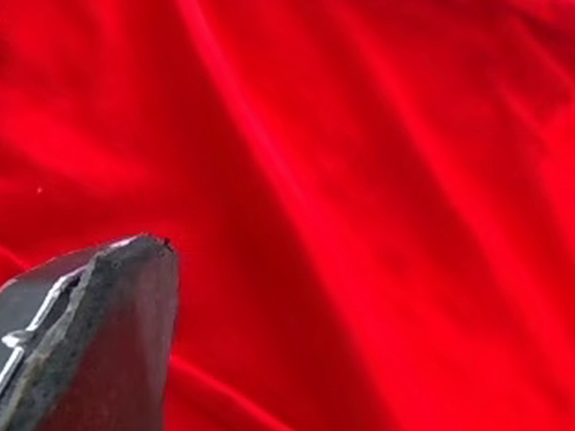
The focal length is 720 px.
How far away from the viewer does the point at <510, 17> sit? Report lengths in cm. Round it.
21 cm
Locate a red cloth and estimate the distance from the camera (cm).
<378, 103>, 20 cm
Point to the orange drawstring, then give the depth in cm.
This photo doesn't show any orange drawstring.
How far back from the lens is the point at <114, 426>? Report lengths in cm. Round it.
8 cm
